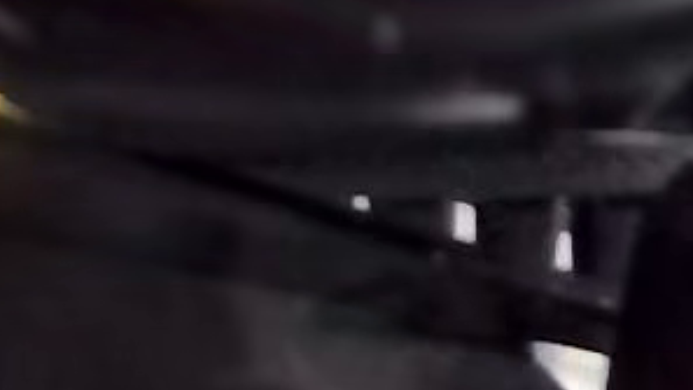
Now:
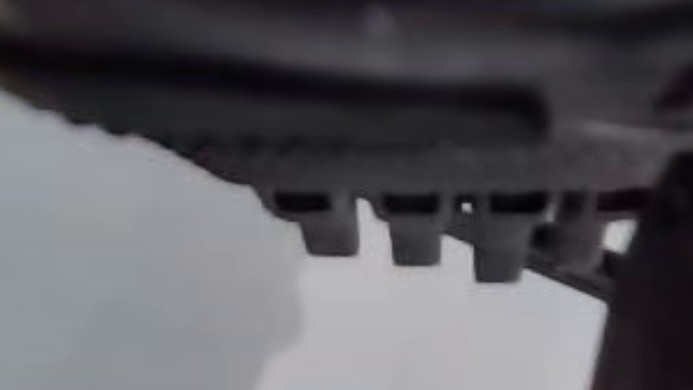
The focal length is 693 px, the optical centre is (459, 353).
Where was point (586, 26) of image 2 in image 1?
on the gripper
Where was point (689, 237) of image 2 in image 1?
on the gripper
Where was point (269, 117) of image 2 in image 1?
on the gripper
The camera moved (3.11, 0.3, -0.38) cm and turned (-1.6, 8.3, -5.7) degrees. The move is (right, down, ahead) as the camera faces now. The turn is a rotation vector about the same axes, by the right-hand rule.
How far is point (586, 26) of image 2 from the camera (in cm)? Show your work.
In image 1: it moves with the camera, so can't triangulate
Depth by eye ≈ 4.9 cm
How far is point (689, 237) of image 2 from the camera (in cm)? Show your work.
In image 1: it moves with the camera, so can't triangulate
Depth by eye ≈ 5.4 cm
